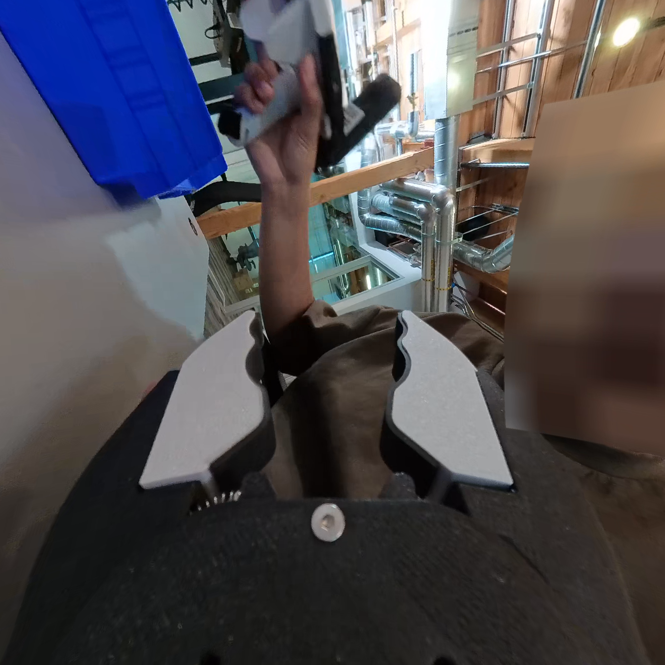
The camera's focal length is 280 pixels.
<question>I'd like the distance from the camera to the spot at (77, 637). Round it.</question>
<answer>approximately 0.04 m</answer>
<question>I'd like the distance from the camera to the spot at (113, 45). Round it.</question>
<answer>approximately 0.19 m</answer>
<question>I'd like the distance from the camera to the spot at (292, 424). Round it.</question>
<answer>approximately 0.29 m</answer>
